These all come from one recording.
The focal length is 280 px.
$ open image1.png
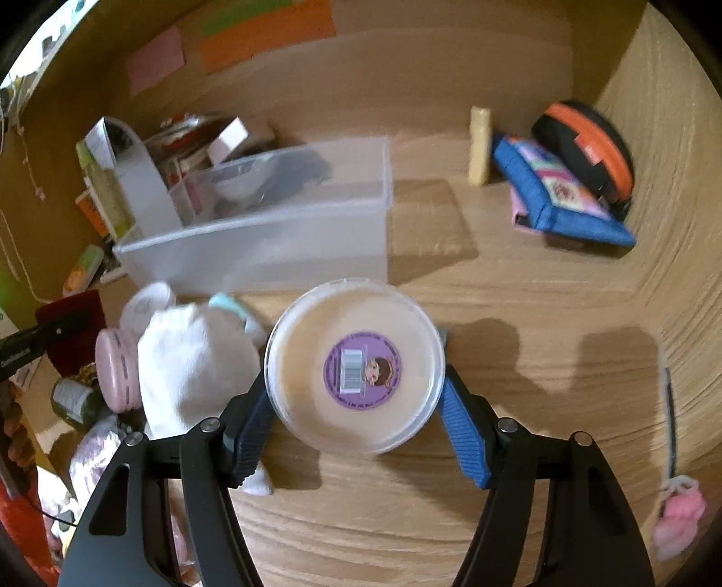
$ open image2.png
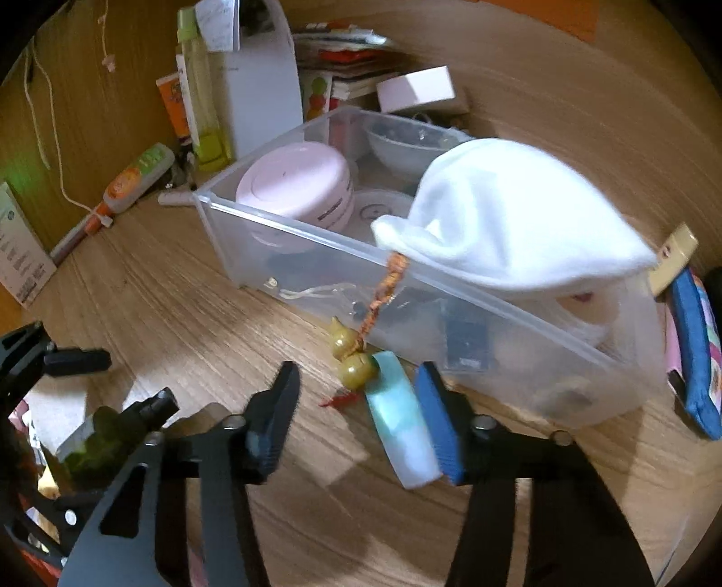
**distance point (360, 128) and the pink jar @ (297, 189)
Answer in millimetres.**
~132 millimeters

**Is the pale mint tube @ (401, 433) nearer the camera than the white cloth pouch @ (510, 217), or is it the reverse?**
The white cloth pouch is closest.

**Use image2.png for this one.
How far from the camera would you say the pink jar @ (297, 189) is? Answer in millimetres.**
It's about 119 millimeters away.

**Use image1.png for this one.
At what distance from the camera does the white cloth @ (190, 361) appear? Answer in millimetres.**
Estimated at 107 millimeters.

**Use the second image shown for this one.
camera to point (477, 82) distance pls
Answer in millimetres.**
Approximately 200 millimeters.

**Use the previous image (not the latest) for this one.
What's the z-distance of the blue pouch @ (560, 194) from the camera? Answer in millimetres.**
I'd estimate 176 millimeters.

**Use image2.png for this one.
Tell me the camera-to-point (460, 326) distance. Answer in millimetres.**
101 millimeters from the camera.

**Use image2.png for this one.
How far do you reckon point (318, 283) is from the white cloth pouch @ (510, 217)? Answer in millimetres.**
Roughly 87 millimeters in a straight line.

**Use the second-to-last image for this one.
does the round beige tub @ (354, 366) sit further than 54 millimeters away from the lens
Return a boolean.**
true

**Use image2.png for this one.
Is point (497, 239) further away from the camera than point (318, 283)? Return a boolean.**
false

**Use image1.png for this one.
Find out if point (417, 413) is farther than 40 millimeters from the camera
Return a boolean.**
true

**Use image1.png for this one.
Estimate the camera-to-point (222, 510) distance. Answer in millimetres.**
Approximately 42 millimeters.

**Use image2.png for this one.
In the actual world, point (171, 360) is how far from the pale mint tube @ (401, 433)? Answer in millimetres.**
Best guess: 140 millimeters.

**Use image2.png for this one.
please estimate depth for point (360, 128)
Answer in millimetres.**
Depth: 205 millimeters.

